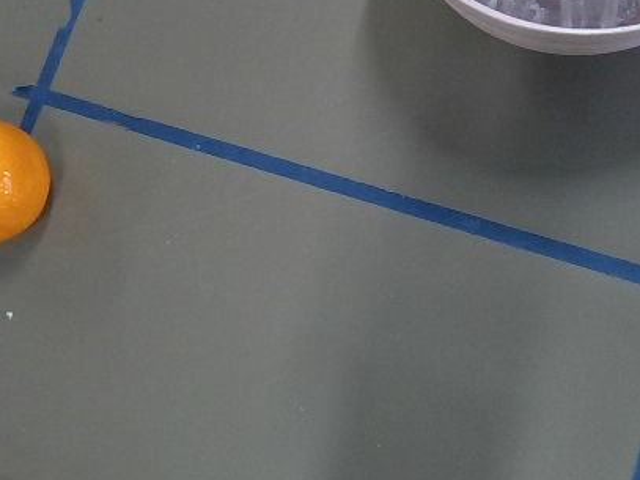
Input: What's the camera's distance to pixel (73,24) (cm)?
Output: 46.9 centimeters.
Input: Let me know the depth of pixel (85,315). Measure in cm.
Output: 43.9 centimeters.
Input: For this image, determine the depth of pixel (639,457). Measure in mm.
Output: 357 millimeters.
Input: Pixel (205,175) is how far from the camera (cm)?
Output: 43.3 centimeters.
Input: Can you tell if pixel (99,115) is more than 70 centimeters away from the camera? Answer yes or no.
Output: No.
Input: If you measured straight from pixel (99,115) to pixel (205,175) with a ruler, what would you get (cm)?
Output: 8.0 centimeters.
